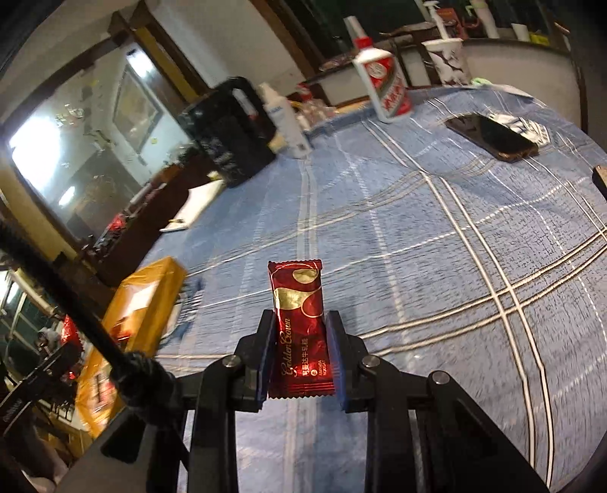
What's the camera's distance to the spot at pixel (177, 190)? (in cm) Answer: 137.4 cm from the camera.
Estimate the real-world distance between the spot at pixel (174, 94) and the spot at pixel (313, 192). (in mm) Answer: Estimated: 1710 mm.
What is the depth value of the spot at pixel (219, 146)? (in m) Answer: About 0.454 m.
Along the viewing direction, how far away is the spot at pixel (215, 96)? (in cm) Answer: About 39.7 cm from the camera.
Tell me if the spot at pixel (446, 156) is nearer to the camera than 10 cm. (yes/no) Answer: no
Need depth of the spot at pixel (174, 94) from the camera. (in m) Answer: I'd estimate 1.221 m.
